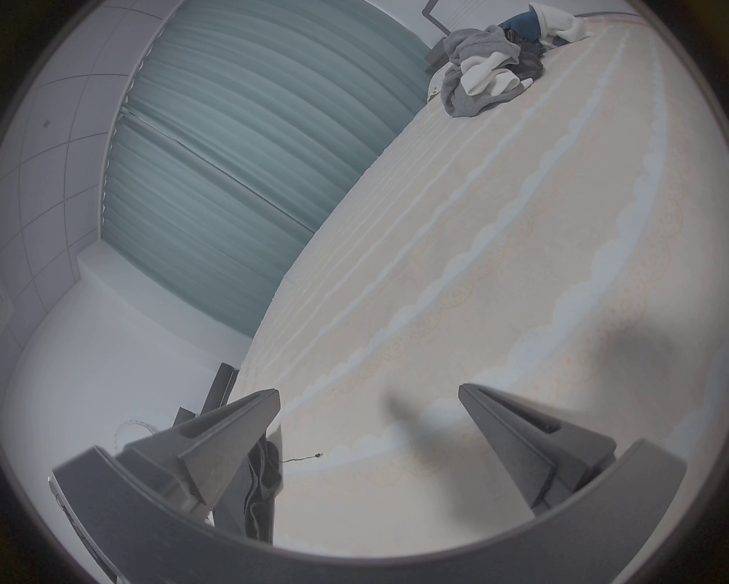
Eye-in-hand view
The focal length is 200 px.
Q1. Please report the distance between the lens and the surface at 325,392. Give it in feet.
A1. 0.6 ft.

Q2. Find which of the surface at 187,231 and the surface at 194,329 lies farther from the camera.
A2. The surface at 194,329.

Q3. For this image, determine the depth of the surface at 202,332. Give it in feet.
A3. 6.0 ft.

